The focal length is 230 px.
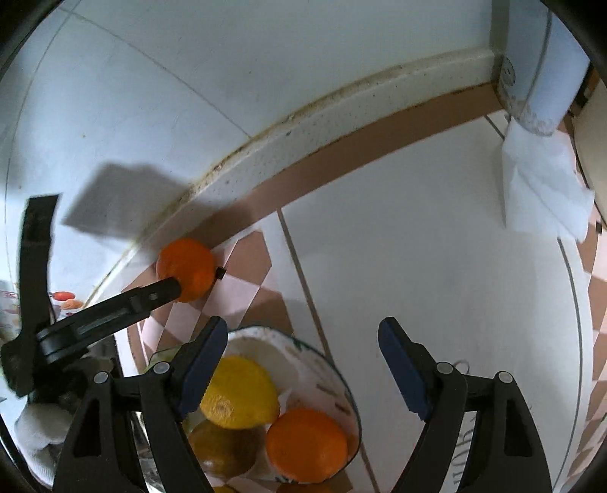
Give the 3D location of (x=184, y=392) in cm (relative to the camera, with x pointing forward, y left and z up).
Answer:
(6.3, 4.0, -4.6)

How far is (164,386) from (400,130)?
0.761 feet

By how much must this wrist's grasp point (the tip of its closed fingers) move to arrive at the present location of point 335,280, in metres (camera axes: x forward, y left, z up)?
(0.050, -0.025, 0.019)

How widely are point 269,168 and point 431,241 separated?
151mm

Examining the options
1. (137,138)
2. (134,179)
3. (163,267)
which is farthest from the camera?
(163,267)

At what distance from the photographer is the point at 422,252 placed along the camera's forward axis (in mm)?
155

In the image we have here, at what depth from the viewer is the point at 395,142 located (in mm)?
172

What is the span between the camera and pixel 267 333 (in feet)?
0.55

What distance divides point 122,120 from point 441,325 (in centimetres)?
26.6

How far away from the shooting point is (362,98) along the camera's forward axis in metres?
0.15

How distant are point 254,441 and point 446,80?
38.1 cm

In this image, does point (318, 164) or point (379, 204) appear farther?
point (318, 164)

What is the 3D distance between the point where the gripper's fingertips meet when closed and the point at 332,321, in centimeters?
5.3

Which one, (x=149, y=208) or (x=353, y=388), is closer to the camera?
(x=353, y=388)

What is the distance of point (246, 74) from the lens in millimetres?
117

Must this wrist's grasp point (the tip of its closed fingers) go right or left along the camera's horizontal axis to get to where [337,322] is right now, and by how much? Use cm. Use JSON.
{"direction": "right", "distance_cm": 2.6}

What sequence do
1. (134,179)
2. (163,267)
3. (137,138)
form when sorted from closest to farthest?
1. (137,138)
2. (134,179)
3. (163,267)

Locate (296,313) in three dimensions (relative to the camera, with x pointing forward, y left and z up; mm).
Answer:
(188, 4, -46)

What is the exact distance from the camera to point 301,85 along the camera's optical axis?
0.457ft

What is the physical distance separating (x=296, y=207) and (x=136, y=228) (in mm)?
187

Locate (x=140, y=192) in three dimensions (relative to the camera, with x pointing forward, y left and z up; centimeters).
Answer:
(17.5, 15.1, 6.1)

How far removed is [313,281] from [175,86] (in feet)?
0.58

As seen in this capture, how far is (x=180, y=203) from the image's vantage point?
208mm

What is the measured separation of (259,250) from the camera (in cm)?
21.1

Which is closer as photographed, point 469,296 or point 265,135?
point 469,296

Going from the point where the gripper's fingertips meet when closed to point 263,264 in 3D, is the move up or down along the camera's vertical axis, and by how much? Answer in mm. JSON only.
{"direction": "up", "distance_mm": 31}

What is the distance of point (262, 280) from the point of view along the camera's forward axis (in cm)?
20.6
